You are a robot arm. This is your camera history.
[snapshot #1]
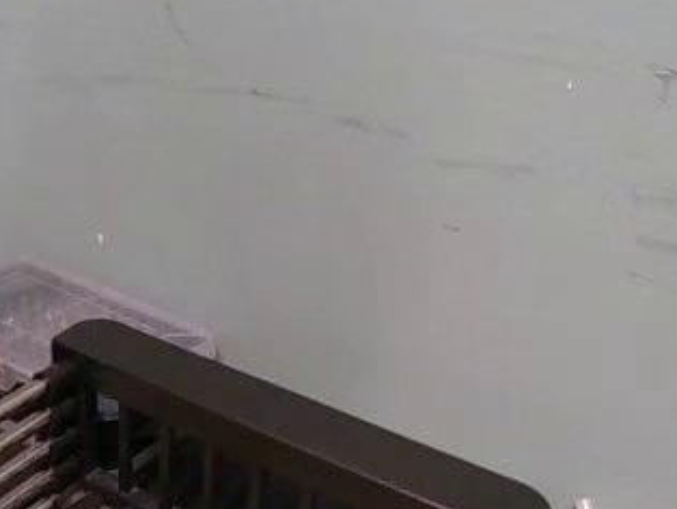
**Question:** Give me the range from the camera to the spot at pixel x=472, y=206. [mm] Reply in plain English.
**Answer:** Looks like 365 mm.

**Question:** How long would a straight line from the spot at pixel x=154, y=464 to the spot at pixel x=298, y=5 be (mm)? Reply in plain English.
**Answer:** I'd say 217 mm.

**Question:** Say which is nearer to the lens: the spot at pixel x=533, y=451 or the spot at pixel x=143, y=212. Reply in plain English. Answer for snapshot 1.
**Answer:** Should be the spot at pixel x=533, y=451.

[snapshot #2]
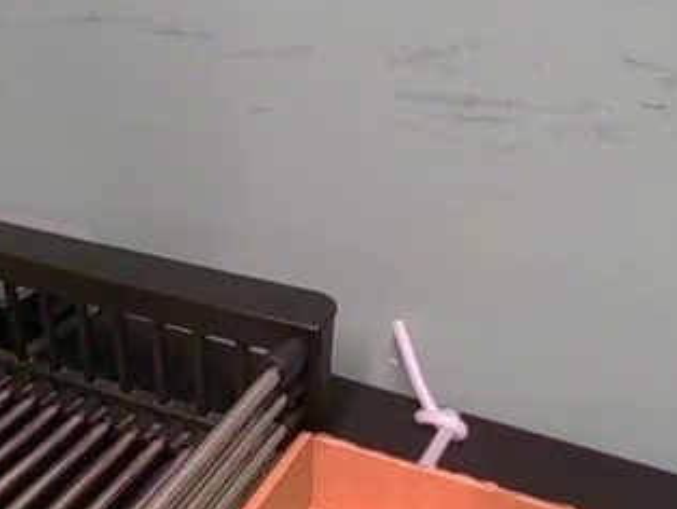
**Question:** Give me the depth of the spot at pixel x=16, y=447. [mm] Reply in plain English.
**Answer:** That's 391 mm.

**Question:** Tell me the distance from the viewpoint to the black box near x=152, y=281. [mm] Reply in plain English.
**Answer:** Maybe 394 mm.

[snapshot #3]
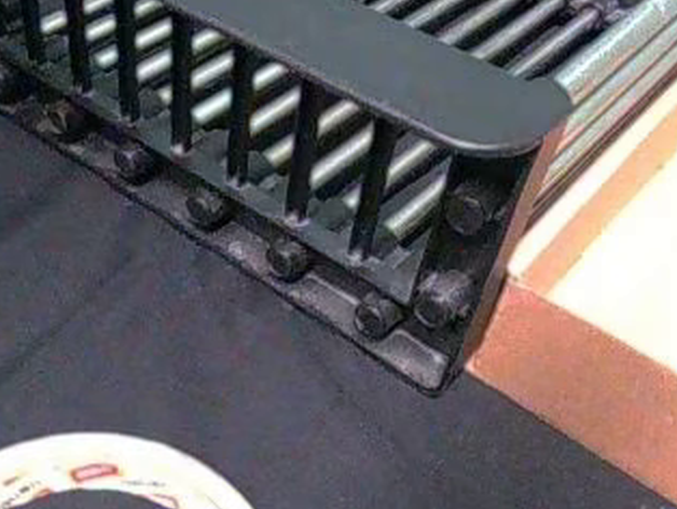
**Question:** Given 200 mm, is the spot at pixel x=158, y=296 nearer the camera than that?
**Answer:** no

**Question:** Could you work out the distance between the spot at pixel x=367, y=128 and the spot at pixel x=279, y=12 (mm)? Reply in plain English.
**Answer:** Somewhere around 107 mm.

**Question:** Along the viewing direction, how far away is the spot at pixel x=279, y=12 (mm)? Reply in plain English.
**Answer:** Looks like 194 mm.

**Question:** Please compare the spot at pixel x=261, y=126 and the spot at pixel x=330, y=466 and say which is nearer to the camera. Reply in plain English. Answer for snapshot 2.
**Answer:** Should be the spot at pixel x=330, y=466.

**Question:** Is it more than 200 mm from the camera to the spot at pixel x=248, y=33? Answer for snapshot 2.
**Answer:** yes

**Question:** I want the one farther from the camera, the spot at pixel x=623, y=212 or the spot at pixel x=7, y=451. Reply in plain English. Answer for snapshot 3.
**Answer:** The spot at pixel x=623, y=212 is deeper.

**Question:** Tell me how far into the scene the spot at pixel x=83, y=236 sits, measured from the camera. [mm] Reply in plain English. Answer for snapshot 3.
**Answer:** The spot at pixel x=83, y=236 sits about 261 mm away.

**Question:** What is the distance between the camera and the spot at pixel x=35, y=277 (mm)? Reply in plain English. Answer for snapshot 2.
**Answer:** About 411 mm.

